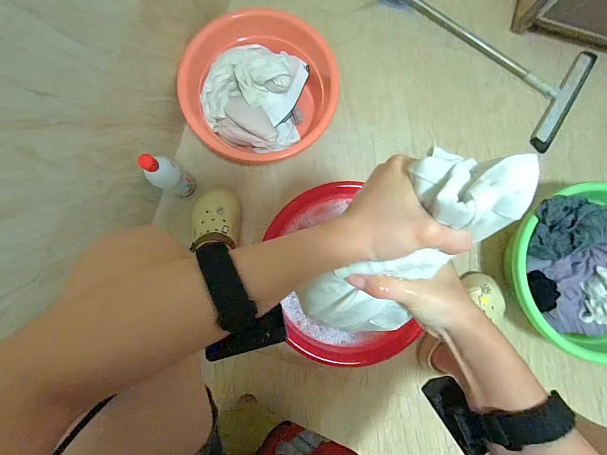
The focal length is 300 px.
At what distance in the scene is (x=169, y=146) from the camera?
70.8 cm

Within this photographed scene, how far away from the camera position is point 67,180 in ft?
1.493

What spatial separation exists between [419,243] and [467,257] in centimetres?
62.5

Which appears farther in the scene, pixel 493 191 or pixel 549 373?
pixel 549 373

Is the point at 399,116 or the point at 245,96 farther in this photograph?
the point at 399,116

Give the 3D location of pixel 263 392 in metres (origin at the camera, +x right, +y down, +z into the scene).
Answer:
(-0.093, 0.388, 0.718)

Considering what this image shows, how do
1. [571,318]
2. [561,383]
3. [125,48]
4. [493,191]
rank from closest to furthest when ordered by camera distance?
1. [493,191]
2. [125,48]
3. [571,318]
4. [561,383]

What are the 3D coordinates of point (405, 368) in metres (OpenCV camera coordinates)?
(0.240, 0.331, 0.718)

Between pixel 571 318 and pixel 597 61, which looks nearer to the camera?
pixel 571 318

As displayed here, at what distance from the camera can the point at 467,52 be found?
2.573ft

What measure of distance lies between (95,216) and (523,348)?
0.967 metres

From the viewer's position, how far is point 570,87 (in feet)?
2.499

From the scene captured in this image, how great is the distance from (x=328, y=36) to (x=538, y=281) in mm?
763

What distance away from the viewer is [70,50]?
399 mm

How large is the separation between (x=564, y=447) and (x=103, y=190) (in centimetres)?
67.1

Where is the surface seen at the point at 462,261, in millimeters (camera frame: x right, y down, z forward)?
(391, 83, 748)

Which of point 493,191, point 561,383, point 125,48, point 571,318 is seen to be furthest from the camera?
point 561,383

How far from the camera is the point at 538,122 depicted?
2.510ft

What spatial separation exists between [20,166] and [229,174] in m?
0.421

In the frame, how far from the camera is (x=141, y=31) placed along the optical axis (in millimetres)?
517

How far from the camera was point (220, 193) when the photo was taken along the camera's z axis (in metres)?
0.726

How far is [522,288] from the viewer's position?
0.616 metres

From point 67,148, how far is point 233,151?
12.17 inches
